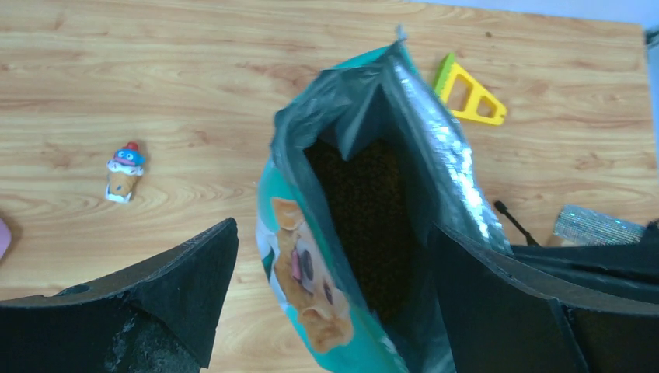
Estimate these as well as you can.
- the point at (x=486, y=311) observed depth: 3.7 in
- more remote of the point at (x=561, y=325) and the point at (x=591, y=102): The point at (x=591, y=102)
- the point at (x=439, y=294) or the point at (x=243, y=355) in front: The point at (x=439, y=294)
